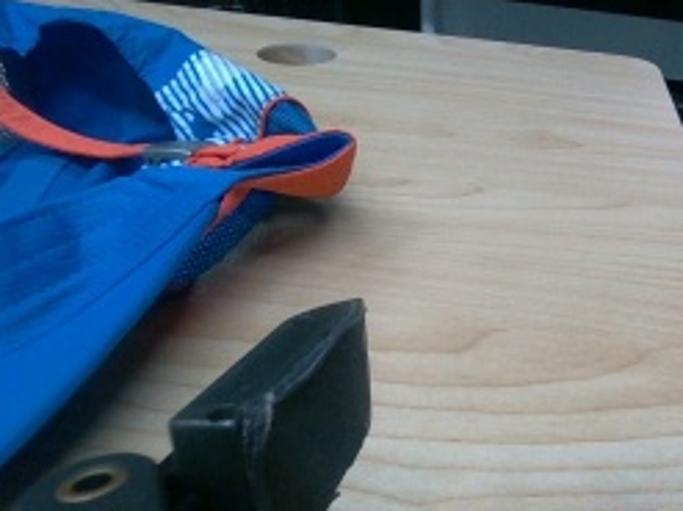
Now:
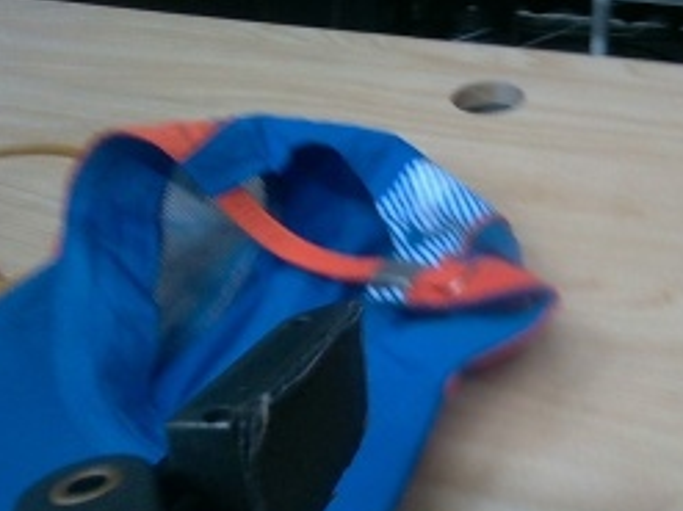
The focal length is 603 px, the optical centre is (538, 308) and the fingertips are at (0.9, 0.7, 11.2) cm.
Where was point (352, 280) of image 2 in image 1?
[119, 157]
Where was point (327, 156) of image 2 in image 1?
[92, 41]
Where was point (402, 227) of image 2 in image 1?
[185, 116]
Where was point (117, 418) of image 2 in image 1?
out of view
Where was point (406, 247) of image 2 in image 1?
[188, 135]
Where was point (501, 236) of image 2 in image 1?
[298, 117]
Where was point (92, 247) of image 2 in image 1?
out of view
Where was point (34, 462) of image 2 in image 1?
out of view
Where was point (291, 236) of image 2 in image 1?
[45, 123]
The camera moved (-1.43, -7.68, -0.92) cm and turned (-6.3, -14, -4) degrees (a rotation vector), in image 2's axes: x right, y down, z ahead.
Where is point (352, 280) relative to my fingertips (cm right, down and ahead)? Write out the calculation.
Same point in image 1: (119, 157)
Lens distortion: small
Corrected for the turn = (119, 157) rotated by (6.3, 14, 4) degrees = (311, 86)
Disparity in y = 86 - 280 = -194 px
Pixels from centre = 86 - 308 = -222 px
Depth = (focal length * move down - pixels from centre * move ahead) / disparity = (603 * (-7.68) - (-222) * (-0.92)) / (-194) = (-4631.04 - 204.24) / (-194) = -4835.28 / (-194) = 24.9 cm
Right of the camera = (x - centre x) * depth / focal length = (352 - 538) * 24.9 / 603 = -7.7 cm
Down from the camera = (y - centre y) * depth / focal length = (280 - 308) * 24.9 / 603 = -1.2 cm
From the fingertips = (right, down, depth) - fingertips = (-7.7, -1.2, 24.9) - (0.9, 0.7, 11.2) = (-8.6, -1.9, 13.7) cm
Between the fingers? no
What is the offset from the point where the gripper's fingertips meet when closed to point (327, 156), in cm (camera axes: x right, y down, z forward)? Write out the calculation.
Same point in image 1: (92, 41)
Lens distortion: small
Corrected for the turn = (92, 41) rotated by (6.3, 14, 4) degrees = (291, -24)
Disparity in y = -24 - 156 = -180 px
Pixels from centre = -24 - 308 = -332 px
Depth = (focal length * move down - pixels from centre * move ahead) / disparity = (603 * (-7.68) - (-332) * (-0.92)) / (-180) = (-4631.04 - 305.44) / (-180) = -4936.48 / (-180) = 27.4 cm
Right of the camera = (x - centre x) * depth / focal length = (327 - 538) * 27.4 / 603 = -9.6 cm
Down from the camera = (y - centre y) * depth / focal length = (156 - 308) * 27.4 / 603 = -6.9 cm
From the fingertips = (right, down, depth) - fingertips = (-9.6, -6.9, 27.4) - (0.9, 0.7, 11.2) = (-10.5, -7.6, 16.2) cm
Between the fingers? no
